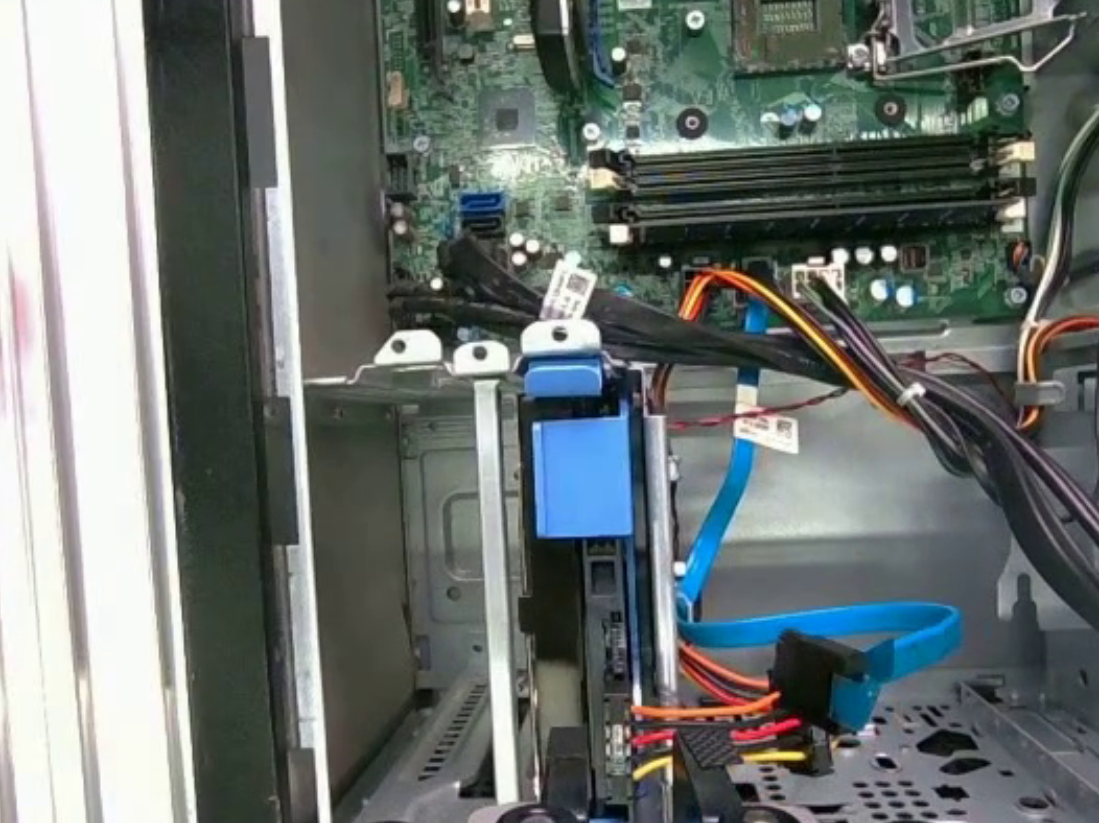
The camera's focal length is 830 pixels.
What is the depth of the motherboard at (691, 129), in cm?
31.8
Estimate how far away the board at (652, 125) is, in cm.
31.6
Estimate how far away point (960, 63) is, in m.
0.30
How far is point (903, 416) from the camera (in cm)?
26.4
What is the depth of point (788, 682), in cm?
20.1
